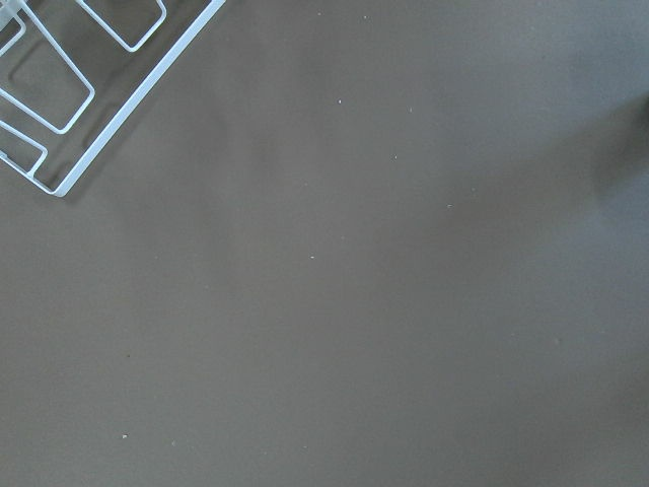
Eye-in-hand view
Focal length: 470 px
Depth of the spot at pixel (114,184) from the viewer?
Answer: 0.381m
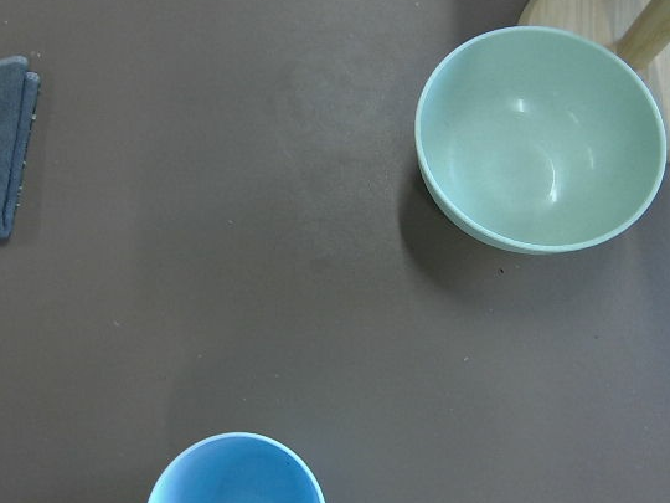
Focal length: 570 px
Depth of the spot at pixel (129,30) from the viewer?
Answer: 0.396m
